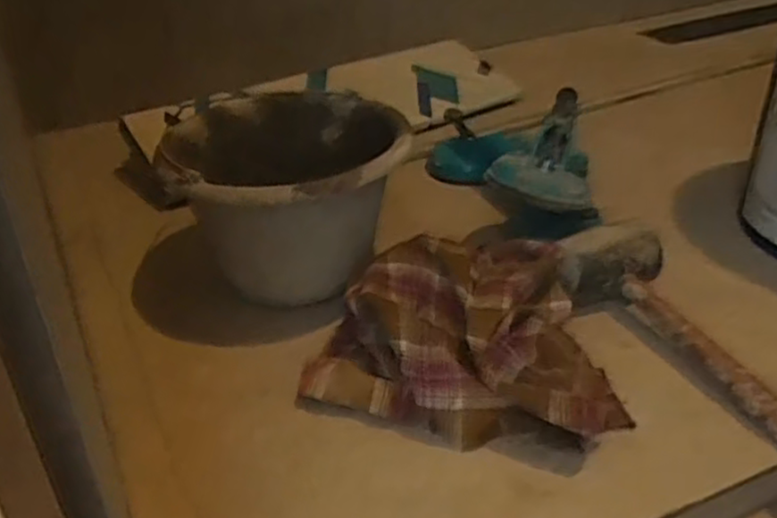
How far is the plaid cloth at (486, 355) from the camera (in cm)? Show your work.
Opposite edges: (296, 401), (633, 421)
Actual size ≈ 30.6 cm
Size in the image = √((633 − 296)² + (421 − 401)²) = 338 px
Focal length ≈ 720 px
Depth = focal length × actual size ÷ size in the image = 720 × 30.6 ÷ 338 = 65.2 cm
